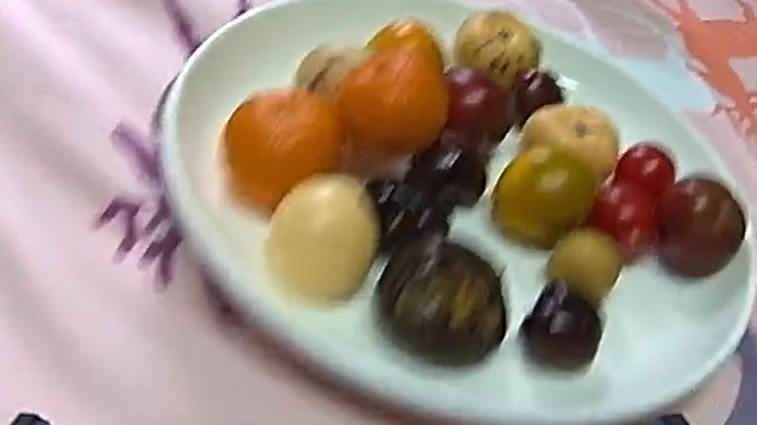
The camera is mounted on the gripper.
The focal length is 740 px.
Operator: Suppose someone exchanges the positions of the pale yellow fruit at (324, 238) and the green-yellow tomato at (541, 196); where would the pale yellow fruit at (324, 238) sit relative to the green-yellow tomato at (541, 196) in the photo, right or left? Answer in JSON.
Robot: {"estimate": "right"}
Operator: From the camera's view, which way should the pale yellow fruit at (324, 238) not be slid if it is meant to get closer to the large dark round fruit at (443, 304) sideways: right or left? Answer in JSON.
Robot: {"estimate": "left"}
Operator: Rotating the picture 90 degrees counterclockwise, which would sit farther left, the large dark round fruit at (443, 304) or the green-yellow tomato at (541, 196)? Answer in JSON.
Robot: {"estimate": "the green-yellow tomato"}
